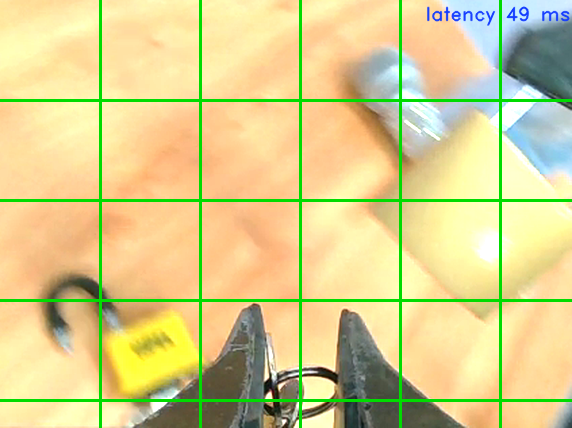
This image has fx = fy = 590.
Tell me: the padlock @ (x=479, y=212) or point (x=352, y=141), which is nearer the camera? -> The padlock @ (x=479, y=212).
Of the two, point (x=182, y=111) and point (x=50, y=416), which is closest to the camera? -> Point (x=50, y=416).
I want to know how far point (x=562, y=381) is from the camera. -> 508 mm.
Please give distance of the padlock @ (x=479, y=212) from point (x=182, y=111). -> 273 mm.
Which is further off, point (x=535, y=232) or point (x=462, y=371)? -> Point (x=462, y=371).
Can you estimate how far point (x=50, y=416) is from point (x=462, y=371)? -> 306 mm.
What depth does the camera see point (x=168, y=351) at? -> 321 mm.
